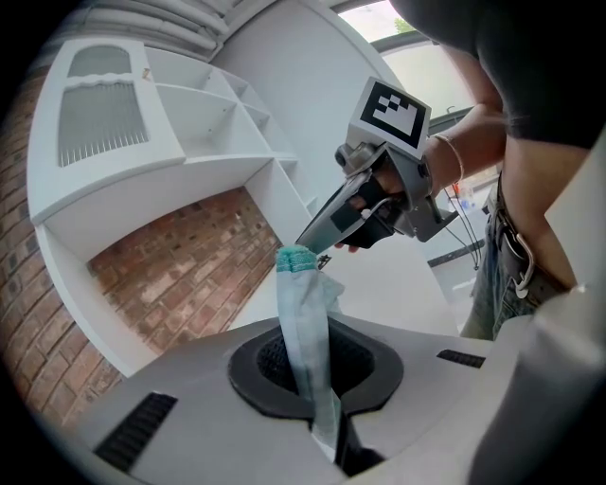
[request] Determine whether pixel (295, 138) is located at a distance greater than 40 cm from the camera. Reply YES or NO.
[reply] YES.
[request] Under 60 cm from the camera, pixel (304, 174)? Reply YES or NO.
[reply] NO.
[request] quick check: pixel (199, 184) or pixel (252, 310) closer to cam?
[reply] Pixel (199, 184).
[request] Pixel (252, 310) is how far from pixel (199, 184)? A rough figure will do.
[reply] About 47 cm.
[request] Nearer to camera: pixel (360, 293), or pixel (302, 318)?
[reply] Pixel (302, 318).
[request] Pixel (307, 134): less than 170 cm from camera? Reply YES or NO.
[reply] YES.
